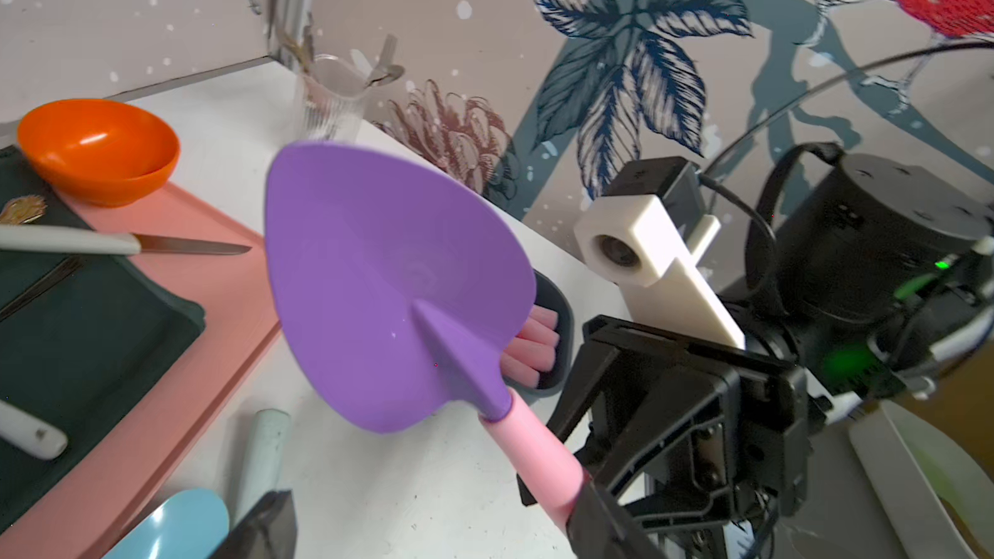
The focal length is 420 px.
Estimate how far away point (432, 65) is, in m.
0.688
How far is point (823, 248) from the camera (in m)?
0.199
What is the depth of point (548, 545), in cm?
35.3
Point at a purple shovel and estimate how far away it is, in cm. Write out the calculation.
Pixel: (399, 267)
Edge pixels: (375, 431), (487, 205)
Size in the image = sqrt((487 - 375)^2 + (431 - 205)^2) = 252 px
Physical size: about 7.4 cm
Distance = focal length * physical size / size in the image = 420 * 7.4 / 252 = 12.3 cm
